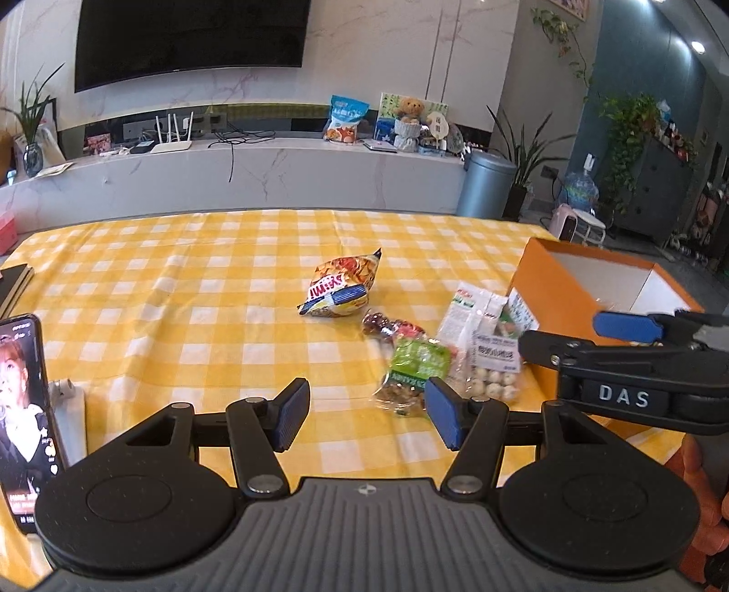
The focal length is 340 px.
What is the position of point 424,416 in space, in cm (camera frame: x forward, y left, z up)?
(27.4, -5.1, -9.5)

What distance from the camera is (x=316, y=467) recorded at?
0.224 metres

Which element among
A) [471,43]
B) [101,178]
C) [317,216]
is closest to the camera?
[317,216]

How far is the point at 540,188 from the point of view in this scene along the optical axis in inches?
81.45

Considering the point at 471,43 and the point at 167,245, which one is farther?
the point at 471,43

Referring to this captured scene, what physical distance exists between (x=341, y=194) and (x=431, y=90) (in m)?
0.783

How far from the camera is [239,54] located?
1.158 meters

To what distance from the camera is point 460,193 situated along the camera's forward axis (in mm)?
1699

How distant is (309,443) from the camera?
0.787 feet

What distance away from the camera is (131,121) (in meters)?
1.253

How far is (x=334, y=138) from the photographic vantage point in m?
1.564

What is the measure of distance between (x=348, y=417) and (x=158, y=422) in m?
0.198

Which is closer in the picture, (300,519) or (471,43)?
(300,519)

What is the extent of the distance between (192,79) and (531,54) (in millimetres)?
1922

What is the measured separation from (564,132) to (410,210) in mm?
1332

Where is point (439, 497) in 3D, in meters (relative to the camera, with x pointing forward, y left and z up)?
(0.057, -0.014, -0.037)

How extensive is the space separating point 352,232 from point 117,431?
1.409ft

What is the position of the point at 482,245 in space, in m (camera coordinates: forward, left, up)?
(0.564, -0.206, 0.104)

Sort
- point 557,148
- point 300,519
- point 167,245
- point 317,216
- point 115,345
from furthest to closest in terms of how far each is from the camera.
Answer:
point 557,148 > point 317,216 > point 167,245 > point 115,345 > point 300,519

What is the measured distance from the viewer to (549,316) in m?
0.309

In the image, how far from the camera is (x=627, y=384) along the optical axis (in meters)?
0.106

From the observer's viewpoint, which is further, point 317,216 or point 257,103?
point 257,103

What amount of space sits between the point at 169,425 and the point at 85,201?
1.830 m
